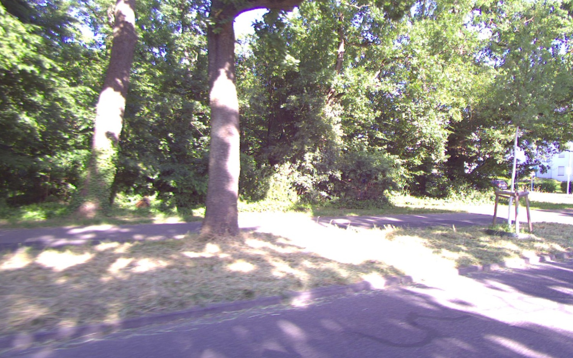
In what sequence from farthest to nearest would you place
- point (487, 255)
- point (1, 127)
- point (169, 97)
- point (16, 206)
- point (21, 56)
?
point (169, 97) > point (1, 127) > point (16, 206) > point (21, 56) > point (487, 255)

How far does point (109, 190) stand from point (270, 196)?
5491 millimetres

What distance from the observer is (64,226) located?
824 centimetres

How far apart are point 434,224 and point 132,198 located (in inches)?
372

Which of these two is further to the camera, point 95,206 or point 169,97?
point 169,97

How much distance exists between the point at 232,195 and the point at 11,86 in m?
7.15

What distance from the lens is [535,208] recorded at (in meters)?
16.2

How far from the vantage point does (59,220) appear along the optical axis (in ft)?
29.3

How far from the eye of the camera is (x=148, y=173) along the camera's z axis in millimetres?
14357

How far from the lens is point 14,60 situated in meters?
9.50

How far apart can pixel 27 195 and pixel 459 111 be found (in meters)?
21.4

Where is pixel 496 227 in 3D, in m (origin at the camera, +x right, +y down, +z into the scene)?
(5.28, 1.16, 9.24)

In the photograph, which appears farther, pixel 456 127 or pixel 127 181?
pixel 456 127

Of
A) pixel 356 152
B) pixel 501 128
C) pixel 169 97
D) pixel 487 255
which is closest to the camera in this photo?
pixel 487 255

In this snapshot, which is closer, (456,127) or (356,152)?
(356,152)

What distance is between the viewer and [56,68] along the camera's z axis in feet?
36.6

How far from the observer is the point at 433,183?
21942 millimetres

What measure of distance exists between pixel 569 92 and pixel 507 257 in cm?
1411

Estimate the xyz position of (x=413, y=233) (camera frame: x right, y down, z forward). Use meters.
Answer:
(2.84, 1.18, 8.35)

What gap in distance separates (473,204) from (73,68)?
53.0 ft

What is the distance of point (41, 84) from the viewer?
10.7 metres

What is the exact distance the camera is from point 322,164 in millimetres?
15885

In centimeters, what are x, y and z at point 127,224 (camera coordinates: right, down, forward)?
(-353, 97, 872)
